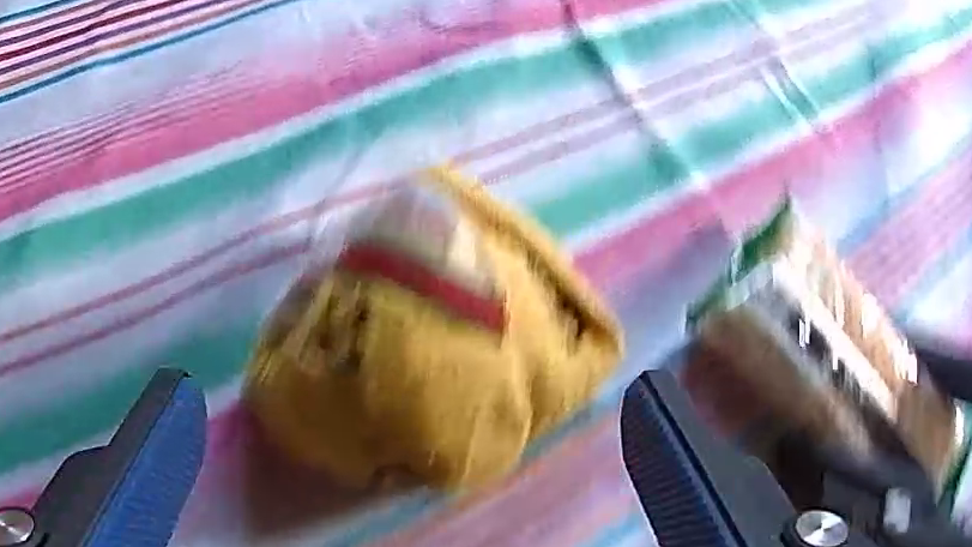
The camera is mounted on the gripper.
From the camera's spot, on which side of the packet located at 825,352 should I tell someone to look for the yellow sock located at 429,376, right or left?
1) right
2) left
2) left
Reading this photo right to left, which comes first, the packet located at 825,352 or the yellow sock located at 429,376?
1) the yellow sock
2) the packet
2) the packet
